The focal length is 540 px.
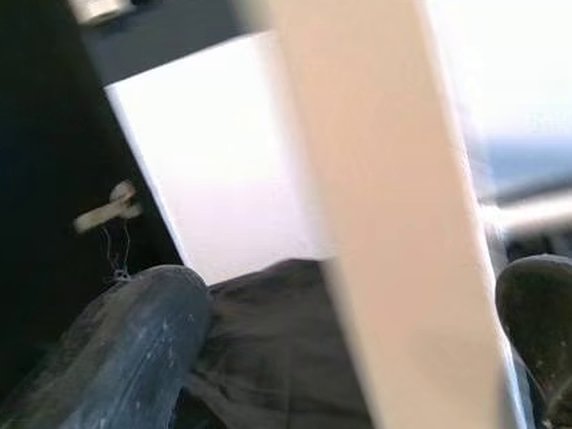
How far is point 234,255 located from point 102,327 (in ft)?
2.434

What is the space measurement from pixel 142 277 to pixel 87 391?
25 millimetres

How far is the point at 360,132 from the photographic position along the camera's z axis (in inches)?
4.34

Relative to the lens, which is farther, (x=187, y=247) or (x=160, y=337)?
(x=187, y=247)

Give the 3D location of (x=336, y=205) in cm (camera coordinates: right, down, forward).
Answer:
(1.1, -0.2, 11.5)

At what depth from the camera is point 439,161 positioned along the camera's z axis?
0.353 ft

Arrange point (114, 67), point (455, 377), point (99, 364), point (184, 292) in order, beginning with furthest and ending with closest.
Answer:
point (114, 67)
point (455, 377)
point (184, 292)
point (99, 364)

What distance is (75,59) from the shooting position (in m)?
0.812

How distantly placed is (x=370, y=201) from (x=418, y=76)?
2.7 cm

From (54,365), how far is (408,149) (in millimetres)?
75

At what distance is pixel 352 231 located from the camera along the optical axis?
0.115 m

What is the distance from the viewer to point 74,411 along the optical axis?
0.199 ft

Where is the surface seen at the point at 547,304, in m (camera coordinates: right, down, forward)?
(0.042, 0.014, 0.083)

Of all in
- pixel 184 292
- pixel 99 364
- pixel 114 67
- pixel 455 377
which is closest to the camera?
pixel 99 364

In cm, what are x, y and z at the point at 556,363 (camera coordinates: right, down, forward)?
(4.2, 2.3, 8.0)

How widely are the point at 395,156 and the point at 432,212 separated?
0.046 feet

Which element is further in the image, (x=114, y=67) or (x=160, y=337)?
(x=114, y=67)

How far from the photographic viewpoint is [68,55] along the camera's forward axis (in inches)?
32.04

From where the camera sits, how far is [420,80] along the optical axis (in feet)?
0.345

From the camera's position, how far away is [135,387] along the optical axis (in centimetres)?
6.9

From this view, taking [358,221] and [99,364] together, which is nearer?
[99,364]

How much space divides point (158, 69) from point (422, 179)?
28.79 inches

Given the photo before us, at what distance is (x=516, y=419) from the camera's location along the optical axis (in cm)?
11.6
